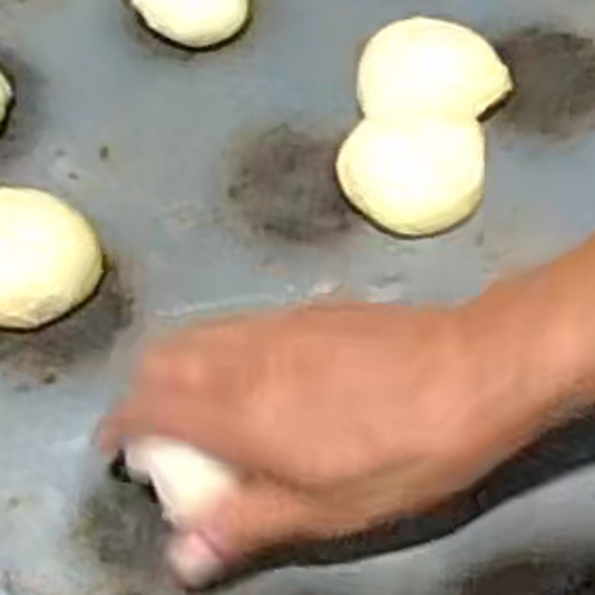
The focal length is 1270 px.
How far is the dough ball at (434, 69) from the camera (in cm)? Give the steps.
Edges: (356, 70), (510, 73)
Physical size: about 7.2 cm
Size in the image = sqrt((510 - 356)^2 + (73 - 70)^2) = 154 px
Depth = focal length * physical size / size in the image = 1270 * 7.2 / 154 = 59.4 cm
